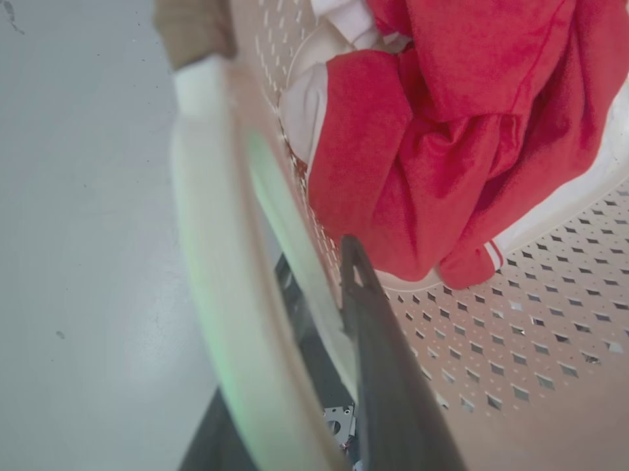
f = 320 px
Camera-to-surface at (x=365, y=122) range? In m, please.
0.161 m
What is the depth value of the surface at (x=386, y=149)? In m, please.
0.162 m
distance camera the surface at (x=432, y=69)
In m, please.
0.143 m
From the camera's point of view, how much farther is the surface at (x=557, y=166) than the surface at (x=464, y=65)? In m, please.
0.025 m
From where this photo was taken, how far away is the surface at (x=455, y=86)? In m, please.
0.144 m
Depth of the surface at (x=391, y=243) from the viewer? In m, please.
0.183 m
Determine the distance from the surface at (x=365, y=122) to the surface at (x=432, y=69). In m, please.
0.039 m
